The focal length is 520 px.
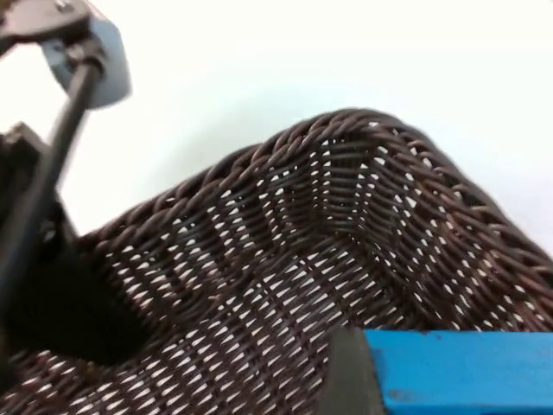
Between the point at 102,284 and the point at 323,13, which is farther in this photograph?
the point at 323,13

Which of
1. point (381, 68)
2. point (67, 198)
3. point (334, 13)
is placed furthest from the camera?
point (334, 13)

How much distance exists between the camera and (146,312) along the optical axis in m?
0.28

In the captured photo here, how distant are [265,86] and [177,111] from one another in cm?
8.8

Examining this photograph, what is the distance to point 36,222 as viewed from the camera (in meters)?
0.18

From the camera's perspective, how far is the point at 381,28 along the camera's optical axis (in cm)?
52.6

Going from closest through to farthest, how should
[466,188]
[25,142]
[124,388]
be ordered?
[25,142], [466,188], [124,388]

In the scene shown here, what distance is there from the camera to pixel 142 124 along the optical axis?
0.50m

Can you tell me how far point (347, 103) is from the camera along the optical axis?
491 millimetres

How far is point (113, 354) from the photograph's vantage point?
259mm

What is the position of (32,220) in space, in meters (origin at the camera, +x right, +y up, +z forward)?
(-0.082, 0.001, 0.179)

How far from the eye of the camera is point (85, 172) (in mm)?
482

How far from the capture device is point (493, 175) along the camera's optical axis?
414mm

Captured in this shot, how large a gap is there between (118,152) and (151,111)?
0.05 m

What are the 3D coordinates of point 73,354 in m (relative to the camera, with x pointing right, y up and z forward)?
(-0.091, -0.059, 0.240)

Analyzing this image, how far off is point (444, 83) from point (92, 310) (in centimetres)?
38.2

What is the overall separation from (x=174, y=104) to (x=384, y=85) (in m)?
0.20

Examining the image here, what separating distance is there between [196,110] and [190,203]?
0.27 metres

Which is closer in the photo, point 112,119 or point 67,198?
point 67,198

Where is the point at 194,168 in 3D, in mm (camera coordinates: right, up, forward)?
(-73, 49, 476)

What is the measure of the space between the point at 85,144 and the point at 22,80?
0.12 metres

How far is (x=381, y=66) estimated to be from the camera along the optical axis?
1.660 feet
